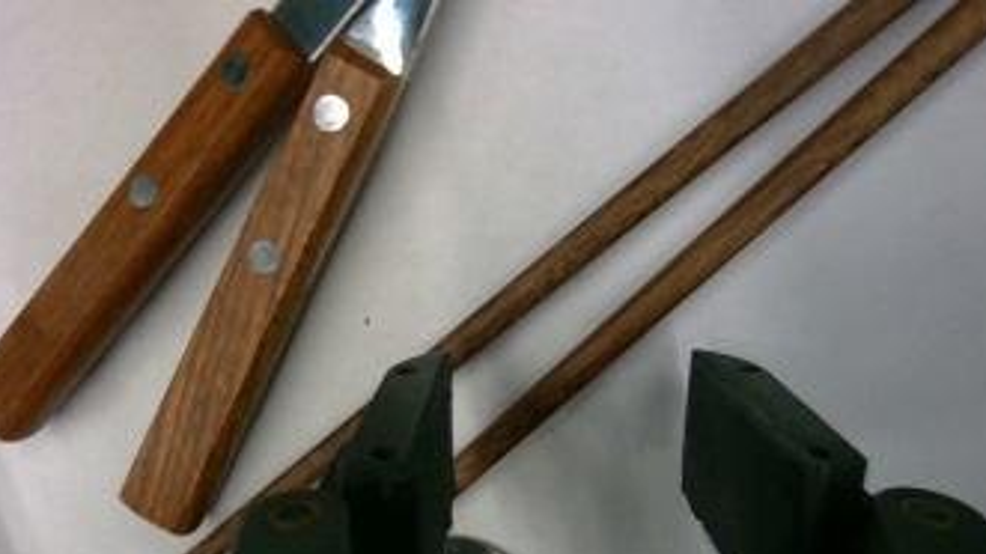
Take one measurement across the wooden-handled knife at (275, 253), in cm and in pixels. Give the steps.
True span ≈ 1.4 cm
Opposite edges: (241, 238), (319, 274)
Apparent span = sqrt((319 - 241)^2 + (274 - 238)^2) = 86 px
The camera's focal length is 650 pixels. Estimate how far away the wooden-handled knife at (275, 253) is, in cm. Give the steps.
Distance from the camera = focal length * true span / apparent span = 650 * 1.4 / 86 = 10.6 cm
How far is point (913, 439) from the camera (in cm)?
11.2
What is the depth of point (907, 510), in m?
0.065
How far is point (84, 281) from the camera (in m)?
0.118
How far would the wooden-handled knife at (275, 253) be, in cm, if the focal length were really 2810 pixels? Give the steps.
Distance from the camera = focal length * true span / apparent span = 2810 * 1.4 / 86 = 45.7 cm
